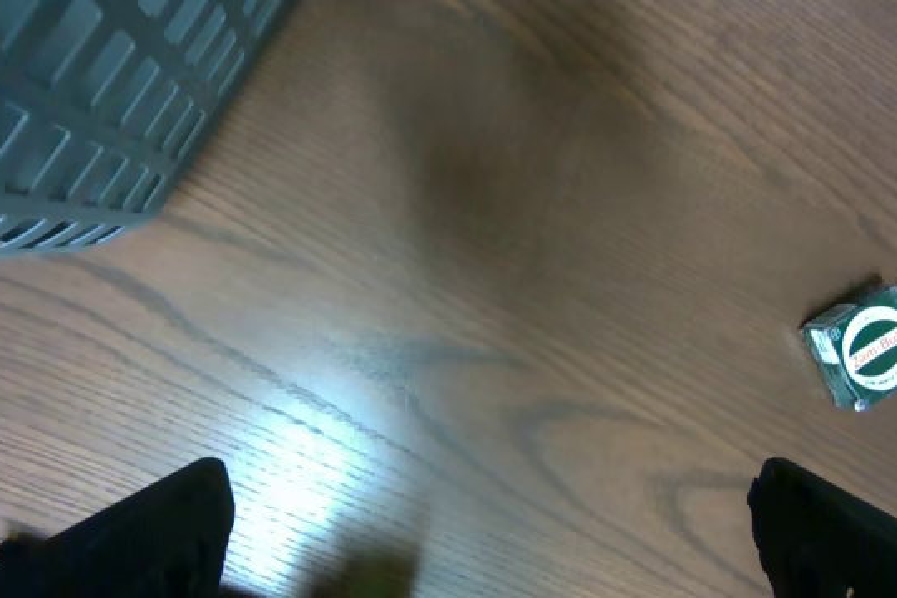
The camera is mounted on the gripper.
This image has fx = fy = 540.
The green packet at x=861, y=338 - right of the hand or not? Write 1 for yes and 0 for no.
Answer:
1
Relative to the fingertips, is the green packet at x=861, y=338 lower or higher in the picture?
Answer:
Higher.
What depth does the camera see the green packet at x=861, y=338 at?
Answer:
Roughly 350 millimetres.
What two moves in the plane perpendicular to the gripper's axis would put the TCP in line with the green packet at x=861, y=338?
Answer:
245 millimetres to the right, 104 millimetres down.
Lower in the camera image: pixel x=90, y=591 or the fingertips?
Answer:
Pixel x=90, y=591.
